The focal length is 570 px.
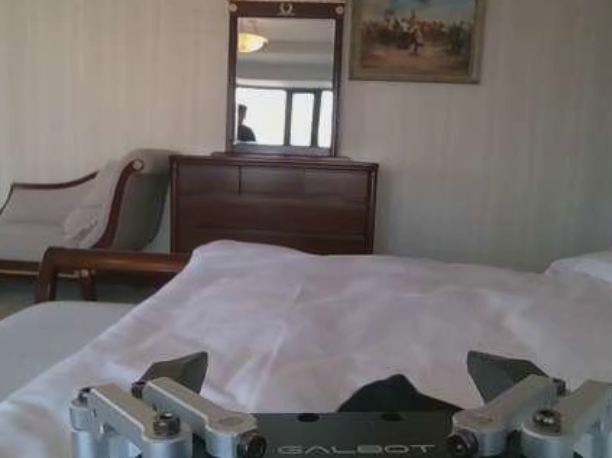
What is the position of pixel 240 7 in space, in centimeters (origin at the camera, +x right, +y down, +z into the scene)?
(-38.9, -132.1, 340.5)

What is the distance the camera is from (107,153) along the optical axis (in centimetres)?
361.5

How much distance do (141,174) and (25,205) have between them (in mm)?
1074

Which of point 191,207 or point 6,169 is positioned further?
point 6,169

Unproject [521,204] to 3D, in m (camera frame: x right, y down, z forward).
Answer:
(1.331, -0.151, 3.514)

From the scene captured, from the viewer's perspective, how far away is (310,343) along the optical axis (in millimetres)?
837

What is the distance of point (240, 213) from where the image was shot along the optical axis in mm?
3145

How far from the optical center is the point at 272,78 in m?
3.479

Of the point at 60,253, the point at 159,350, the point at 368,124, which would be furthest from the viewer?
the point at 368,124

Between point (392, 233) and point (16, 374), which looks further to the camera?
point (392, 233)

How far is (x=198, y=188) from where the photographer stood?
10.311 ft

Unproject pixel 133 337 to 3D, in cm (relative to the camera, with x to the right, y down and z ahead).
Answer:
(-26.1, 16.5, 86.3)

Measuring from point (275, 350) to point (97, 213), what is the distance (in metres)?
2.482

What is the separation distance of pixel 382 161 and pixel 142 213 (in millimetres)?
1466

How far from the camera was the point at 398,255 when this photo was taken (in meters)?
3.594

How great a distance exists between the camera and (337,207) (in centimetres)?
312.0

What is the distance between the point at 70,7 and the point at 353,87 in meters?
1.820

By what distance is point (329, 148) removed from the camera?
350.8cm

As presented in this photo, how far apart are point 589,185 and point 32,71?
11.591 feet

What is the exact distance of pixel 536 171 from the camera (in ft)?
11.437

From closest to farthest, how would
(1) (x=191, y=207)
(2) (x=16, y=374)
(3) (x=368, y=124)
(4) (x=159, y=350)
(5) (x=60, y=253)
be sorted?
(4) (x=159, y=350) → (2) (x=16, y=374) → (5) (x=60, y=253) → (1) (x=191, y=207) → (3) (x=368, y=124)

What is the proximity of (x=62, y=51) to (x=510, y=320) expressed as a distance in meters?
3.404

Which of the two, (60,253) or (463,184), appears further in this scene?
(463,184)
